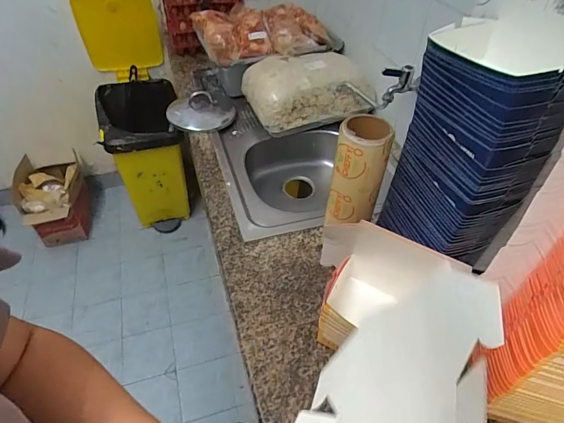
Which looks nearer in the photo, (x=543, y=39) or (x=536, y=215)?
(x=536, y=215)

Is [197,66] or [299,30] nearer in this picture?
[299,30]

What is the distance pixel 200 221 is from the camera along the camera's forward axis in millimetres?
1993

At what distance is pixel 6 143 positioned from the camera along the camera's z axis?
180.8 cm

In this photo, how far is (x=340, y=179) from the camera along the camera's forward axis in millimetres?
689

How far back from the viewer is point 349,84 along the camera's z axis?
1067 millimetres

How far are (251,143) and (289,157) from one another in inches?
5.78

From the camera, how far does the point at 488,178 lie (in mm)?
519

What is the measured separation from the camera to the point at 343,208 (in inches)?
28.23

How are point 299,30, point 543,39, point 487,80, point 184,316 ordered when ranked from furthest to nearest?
1. point 184,316
2. point 299,30
3. point 543,39
4. point 487,80

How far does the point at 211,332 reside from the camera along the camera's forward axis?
1574 mm

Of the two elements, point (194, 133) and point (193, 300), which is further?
point (193, 300)

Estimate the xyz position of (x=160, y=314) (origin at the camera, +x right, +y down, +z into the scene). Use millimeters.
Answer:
(-526, 447, 1638)

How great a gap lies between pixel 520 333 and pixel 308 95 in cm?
80.2

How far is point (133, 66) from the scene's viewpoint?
163.9 cm

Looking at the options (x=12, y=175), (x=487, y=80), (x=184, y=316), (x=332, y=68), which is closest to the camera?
(x=487, y=80)

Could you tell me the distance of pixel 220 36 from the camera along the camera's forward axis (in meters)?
1.175

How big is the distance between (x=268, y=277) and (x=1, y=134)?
170.3cm

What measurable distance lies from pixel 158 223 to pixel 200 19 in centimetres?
105.4

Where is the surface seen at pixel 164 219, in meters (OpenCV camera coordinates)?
(-0.611, 0.044, 1.958)

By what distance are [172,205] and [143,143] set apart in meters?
0.383

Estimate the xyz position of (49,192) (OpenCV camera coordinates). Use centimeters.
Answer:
(-110.3, -8.9, 179.3)

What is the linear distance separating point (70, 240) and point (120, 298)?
16.95 inches
